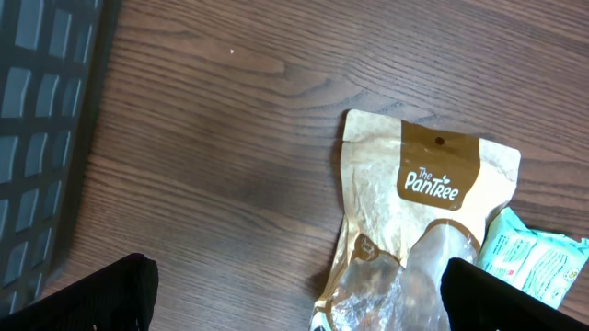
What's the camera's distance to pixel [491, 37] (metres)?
Around 0.240 metres.

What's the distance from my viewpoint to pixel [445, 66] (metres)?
Around 0.243 metres.

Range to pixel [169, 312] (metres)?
Around 0.278 metres.

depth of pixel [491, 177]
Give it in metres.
Around 0.240 metres.

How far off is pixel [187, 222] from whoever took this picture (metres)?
Around 0.264 metres.

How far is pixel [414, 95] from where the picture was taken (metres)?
Around 0.247 metres.

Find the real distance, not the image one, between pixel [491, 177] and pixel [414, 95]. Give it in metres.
Around 0.092 metres.

